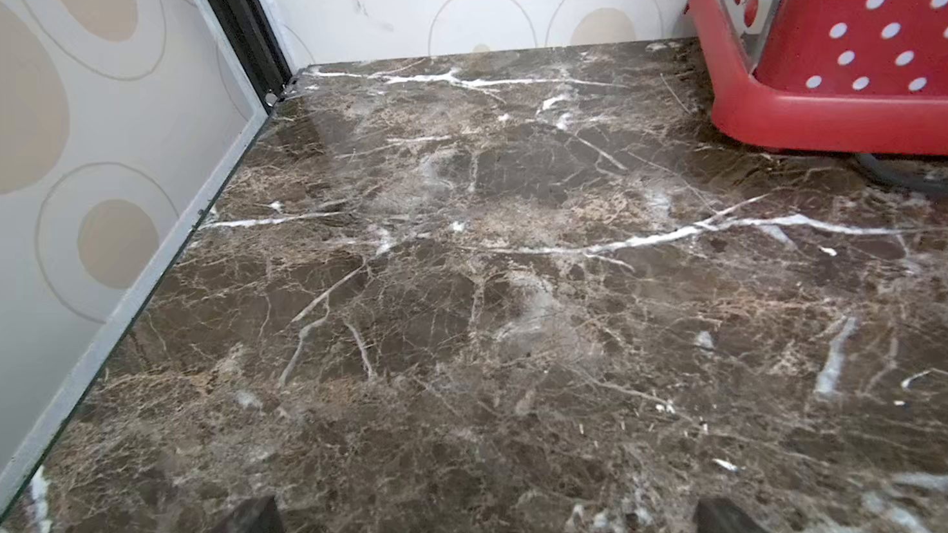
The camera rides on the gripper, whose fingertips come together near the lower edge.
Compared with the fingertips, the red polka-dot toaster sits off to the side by 18cm to the right.
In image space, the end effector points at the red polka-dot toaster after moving up.
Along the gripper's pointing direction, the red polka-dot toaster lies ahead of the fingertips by 16cm.
